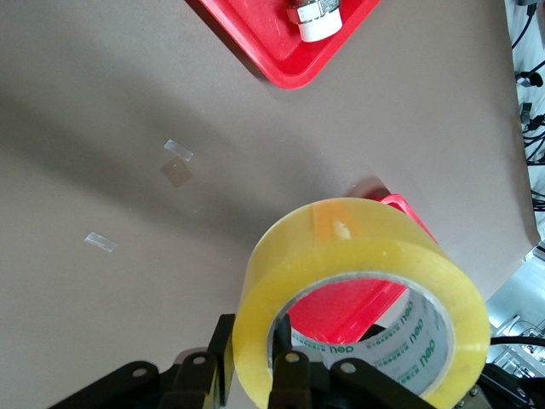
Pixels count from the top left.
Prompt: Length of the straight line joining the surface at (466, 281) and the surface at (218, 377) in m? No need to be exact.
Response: 0.10

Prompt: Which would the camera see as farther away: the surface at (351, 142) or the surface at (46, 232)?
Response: surface at (351, 142)

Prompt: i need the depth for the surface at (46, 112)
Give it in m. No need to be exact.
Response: 0.28

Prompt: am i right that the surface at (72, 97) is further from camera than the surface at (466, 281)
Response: yes

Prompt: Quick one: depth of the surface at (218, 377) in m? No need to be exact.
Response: 0.12

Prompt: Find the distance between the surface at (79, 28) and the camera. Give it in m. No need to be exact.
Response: 0.26

